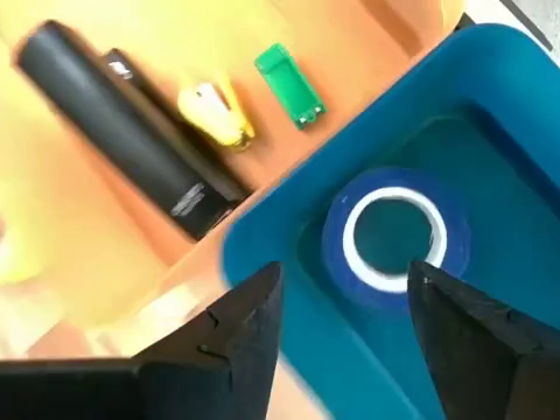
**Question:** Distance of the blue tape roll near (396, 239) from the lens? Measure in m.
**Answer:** 0.176 m.

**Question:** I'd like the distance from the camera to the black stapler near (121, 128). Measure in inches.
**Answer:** 6.3 in.

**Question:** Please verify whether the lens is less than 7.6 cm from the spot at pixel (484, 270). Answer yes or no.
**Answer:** No.

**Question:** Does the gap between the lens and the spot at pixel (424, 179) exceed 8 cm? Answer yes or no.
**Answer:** Yes.

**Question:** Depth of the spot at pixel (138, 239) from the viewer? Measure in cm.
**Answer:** 21.1 cm.

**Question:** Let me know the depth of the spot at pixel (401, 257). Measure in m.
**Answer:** 0.175 m.

